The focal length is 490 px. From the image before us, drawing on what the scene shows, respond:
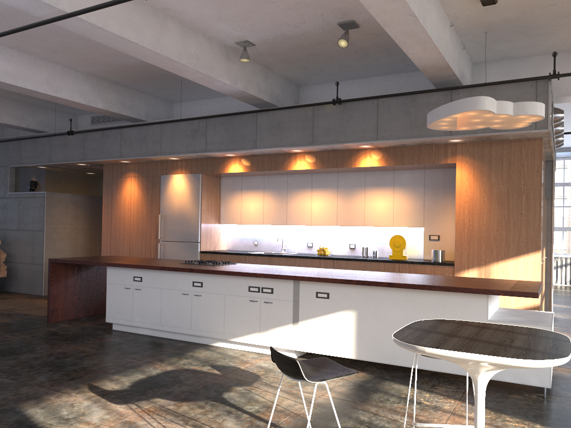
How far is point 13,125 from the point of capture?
1005 centimetres

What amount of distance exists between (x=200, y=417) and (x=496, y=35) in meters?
5.57

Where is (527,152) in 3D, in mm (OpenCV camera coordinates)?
(2870, -942, 6423)

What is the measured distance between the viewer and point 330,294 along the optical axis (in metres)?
5.38

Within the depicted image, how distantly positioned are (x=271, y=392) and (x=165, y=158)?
5766mm

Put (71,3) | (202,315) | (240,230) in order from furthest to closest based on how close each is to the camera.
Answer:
1. (240,230)
2. (202,315)
3. (71,3)

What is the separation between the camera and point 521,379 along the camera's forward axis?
4.49 meters

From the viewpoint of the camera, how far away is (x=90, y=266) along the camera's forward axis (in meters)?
7.99

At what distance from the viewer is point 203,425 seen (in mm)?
3681

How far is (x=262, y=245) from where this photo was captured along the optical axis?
921cm

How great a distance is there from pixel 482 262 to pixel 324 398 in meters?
3.37

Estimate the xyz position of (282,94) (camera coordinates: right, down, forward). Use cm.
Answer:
(-39, -215, 816)

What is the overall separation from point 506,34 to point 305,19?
2530 mm

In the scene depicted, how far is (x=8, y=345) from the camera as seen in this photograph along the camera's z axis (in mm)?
5954

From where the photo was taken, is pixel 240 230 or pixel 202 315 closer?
pixel 202 315

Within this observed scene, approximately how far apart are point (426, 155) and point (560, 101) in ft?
6.67

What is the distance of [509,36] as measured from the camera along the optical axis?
20.5 ft

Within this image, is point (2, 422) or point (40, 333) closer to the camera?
point (2, 422)

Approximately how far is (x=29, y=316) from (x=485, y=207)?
23.3 feet

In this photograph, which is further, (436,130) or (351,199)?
(351,199)

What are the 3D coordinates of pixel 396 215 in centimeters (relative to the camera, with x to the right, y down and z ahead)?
(141, -14, 779)

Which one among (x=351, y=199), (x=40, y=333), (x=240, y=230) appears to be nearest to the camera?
(x=40, y=333)

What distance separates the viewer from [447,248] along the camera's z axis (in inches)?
292
